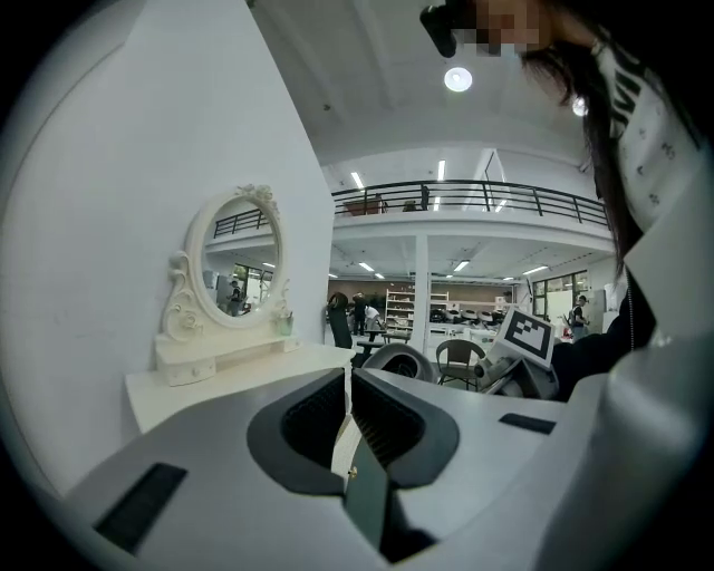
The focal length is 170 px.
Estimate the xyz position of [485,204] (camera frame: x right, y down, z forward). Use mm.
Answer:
(2700, -1675, 2737)

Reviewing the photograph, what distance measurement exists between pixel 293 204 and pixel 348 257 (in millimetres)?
4314

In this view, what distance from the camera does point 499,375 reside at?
0.446 feet

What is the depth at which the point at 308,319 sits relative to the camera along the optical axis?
49.09 inches

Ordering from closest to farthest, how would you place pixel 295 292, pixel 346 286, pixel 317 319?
pixel 295 292 → pixel 317 319 → pixel 346 286

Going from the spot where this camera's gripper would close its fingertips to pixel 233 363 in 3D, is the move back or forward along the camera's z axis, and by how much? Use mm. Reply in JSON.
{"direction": "forward", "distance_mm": 451}

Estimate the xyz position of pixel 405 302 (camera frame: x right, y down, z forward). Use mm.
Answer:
(1922, 631, 6140)

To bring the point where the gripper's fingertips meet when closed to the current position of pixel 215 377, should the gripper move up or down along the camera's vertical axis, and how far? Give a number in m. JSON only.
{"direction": "down", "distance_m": 0.265}

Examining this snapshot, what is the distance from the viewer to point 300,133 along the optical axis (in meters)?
0.98

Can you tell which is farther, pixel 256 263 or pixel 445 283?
pixel 445 283

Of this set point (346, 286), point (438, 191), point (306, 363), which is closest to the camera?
point (306, 363)

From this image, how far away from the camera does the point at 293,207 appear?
3.317ft

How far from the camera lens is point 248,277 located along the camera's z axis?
75.2cm

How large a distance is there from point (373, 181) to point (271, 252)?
17.102 ft

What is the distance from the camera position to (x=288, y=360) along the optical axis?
2.408ft

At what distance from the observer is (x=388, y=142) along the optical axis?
348.2cm

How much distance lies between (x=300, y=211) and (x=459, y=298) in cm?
659.2

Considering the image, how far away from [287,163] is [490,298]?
7333mm

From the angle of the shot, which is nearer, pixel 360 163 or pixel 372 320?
pixel 360 163

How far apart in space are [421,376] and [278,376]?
0.62 meters

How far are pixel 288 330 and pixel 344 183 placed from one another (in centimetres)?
562.2

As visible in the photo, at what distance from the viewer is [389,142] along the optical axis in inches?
136.99

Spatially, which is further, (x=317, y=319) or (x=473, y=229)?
(x=473, y=229)

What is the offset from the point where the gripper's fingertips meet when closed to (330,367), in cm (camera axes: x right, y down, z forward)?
(-11.6, 32.4, 61.9)

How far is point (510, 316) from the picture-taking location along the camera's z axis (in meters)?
0.15

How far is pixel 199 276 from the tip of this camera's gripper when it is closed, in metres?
0.69

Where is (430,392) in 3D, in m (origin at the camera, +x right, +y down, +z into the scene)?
(0.036, 0.050, 0.068)
